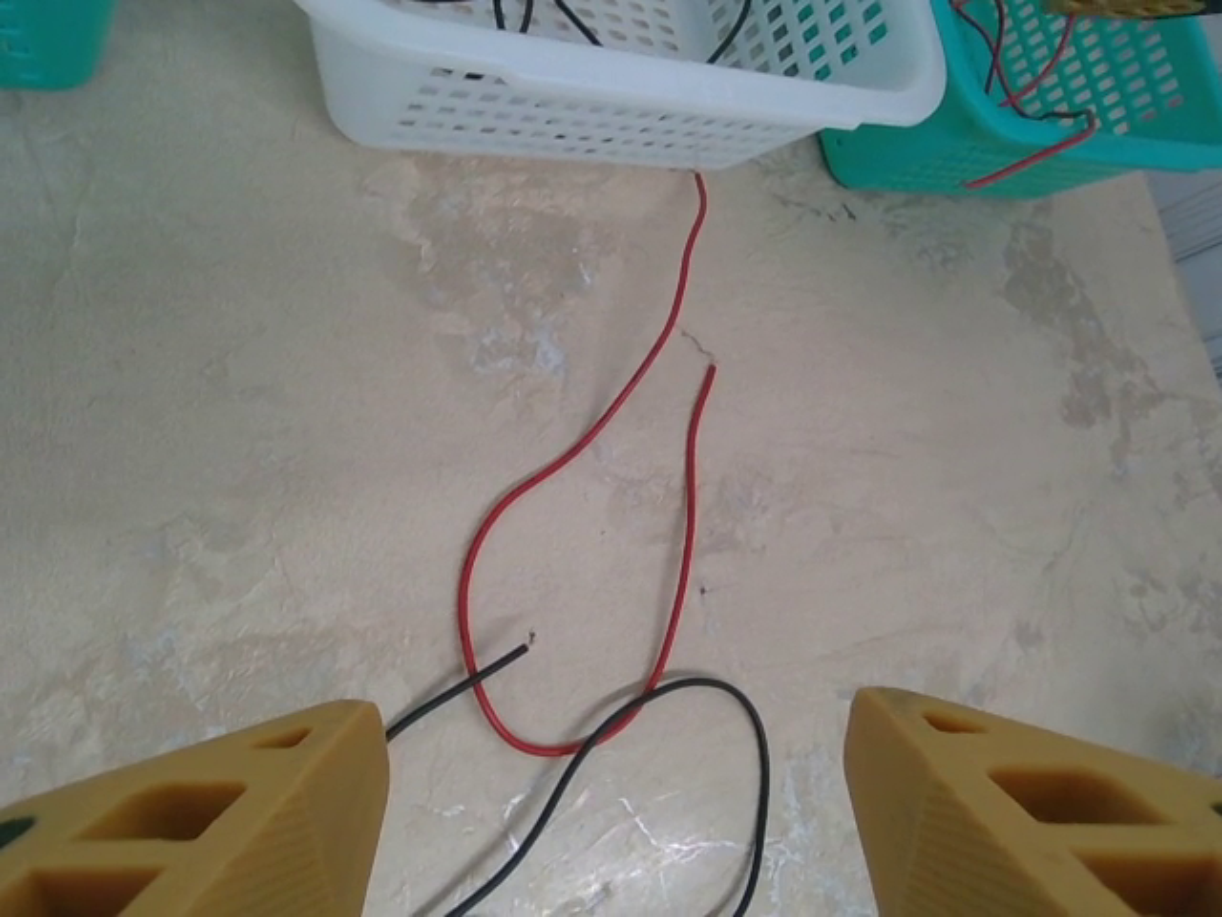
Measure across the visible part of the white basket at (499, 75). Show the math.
Actual span: about 23.8 cm
Opposite edges: (323, 84), (944, 84)
Apparent span = 944 - 323 = 621 px
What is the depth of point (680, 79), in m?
0.23
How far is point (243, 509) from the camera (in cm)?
24.3
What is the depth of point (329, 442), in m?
0.26
